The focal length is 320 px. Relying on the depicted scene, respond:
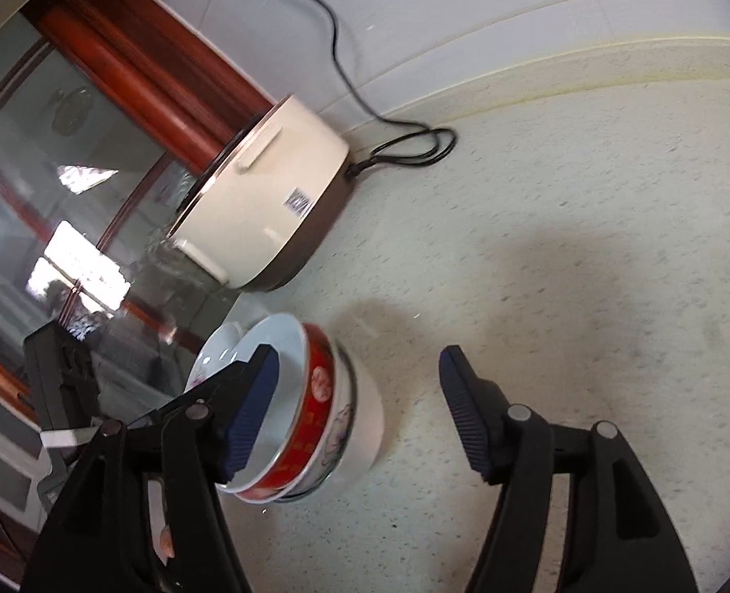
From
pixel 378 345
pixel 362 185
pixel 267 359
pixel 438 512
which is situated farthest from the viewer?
pixel 362 185

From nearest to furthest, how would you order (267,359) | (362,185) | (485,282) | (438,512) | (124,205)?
(267,359)
(438,512)
(485,282)
(362,185)
(124,205)

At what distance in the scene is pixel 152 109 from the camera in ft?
1.43

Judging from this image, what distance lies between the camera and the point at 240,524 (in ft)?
0.71

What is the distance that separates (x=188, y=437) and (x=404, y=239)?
261 millimetres

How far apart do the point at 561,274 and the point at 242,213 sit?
0.32 metres

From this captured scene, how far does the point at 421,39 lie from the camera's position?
0.28 meters

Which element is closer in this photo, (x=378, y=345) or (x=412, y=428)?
(x=412, y=428)

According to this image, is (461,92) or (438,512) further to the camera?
(461,92)

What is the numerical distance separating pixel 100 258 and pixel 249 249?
41.9 cm

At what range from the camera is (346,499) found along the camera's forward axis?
17.8 centimetres

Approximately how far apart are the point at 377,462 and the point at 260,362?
0.408 feet

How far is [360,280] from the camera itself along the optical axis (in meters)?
0.31

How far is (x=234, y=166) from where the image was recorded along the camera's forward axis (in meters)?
0.31

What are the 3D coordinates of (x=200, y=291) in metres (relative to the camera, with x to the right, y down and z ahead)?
(-0.361, -0.006, 0.635)

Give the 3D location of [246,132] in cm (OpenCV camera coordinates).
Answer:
(-14.2, -19.4, 32.5)

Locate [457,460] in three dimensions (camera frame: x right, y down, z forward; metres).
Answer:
(0.050, 0.090, 0.151)

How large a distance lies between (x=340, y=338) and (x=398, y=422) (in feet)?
0.34

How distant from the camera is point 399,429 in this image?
0.617ft

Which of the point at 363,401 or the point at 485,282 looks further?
the point at 485,282

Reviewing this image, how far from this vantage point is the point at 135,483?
0.05 metres

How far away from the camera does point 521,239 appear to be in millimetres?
203

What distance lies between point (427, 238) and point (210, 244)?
24.8 centimetres
